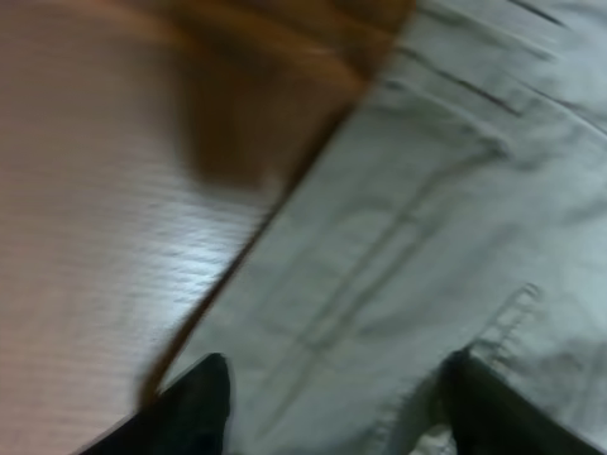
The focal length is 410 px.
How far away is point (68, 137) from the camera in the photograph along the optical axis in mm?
140

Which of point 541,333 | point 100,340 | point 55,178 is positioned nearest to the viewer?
point 55,178

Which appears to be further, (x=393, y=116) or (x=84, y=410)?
(x=84, y=410)

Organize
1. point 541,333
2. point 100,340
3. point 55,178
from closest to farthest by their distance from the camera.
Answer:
1. point 55,178
2. point 100,340
3. point 541,333

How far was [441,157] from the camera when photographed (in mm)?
157

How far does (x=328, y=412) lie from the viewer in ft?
0.63

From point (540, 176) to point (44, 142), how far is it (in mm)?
185

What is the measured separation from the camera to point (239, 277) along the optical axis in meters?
0.16

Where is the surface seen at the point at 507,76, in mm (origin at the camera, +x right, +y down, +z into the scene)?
(77, -57, 149)

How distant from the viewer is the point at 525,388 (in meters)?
0.20

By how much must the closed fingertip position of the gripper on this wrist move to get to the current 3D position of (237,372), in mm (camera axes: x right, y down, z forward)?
(-35, 28, 83)

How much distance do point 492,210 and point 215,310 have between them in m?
0.12

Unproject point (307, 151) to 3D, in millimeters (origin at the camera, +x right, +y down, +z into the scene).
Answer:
(2, -28, 150)

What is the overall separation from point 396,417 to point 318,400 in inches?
1.67

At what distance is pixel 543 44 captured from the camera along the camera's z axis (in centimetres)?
14.6

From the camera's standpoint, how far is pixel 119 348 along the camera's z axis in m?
0.17

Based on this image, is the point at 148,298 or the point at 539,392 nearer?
the point at 148,298

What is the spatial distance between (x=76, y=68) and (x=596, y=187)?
0.20 metres

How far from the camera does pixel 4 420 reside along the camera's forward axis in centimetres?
17.2

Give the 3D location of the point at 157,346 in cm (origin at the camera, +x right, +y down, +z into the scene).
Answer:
(-5.8, 4.8, 16.9)

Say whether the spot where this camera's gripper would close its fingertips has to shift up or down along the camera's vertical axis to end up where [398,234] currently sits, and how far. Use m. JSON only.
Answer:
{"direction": "up", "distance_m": 0.031}

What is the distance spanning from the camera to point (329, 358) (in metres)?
0.18

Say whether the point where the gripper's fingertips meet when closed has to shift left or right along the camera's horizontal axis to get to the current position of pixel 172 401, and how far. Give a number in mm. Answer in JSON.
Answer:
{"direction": "left", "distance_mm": 29}

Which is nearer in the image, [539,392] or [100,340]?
[100,340]

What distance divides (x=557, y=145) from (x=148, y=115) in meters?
0.16

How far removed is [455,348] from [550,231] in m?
0.07

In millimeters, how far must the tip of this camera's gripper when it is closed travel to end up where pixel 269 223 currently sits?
75
